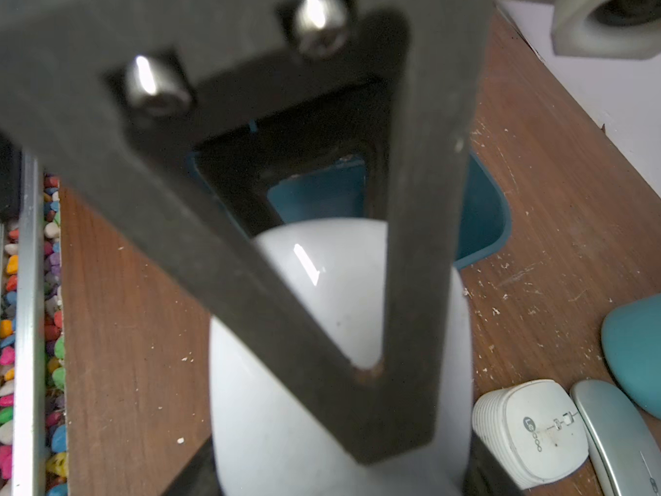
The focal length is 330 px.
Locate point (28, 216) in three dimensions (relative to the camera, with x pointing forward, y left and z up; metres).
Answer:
(0.236, 0.212, 0.020)

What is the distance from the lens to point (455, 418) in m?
0.069

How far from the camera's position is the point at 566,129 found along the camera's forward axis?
498mm

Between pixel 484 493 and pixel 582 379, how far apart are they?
300mm

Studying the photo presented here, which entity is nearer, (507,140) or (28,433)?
(28,433)

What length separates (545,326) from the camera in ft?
1.009

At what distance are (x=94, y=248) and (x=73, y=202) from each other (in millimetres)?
42

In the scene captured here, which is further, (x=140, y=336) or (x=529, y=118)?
(x=529, y=118)

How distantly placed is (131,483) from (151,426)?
0.027 metres

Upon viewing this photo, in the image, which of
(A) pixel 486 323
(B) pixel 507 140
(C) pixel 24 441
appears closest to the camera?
(C) pixel 24 441

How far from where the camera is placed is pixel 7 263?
226 mm

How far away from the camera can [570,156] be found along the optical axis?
18.25 inches

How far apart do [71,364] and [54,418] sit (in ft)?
0.099

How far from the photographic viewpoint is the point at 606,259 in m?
0.379

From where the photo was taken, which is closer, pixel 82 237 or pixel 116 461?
pixel 116 461

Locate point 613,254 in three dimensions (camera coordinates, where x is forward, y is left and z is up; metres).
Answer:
(0.386, -0.339, -0.008)

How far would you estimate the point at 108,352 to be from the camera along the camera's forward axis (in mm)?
212

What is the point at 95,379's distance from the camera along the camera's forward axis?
203mm

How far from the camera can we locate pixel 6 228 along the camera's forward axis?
0.233 meters

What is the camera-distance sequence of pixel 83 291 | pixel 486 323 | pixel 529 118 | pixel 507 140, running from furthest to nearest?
1. pixel 529 118
2. pixel 507 140
3. pixel 486 323
4. pixel 83 291

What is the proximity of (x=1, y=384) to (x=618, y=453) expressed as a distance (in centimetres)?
42.0

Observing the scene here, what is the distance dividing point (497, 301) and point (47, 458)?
0.347 m

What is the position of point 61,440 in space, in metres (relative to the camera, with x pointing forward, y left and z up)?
(0.193, 0.157, -0.105)
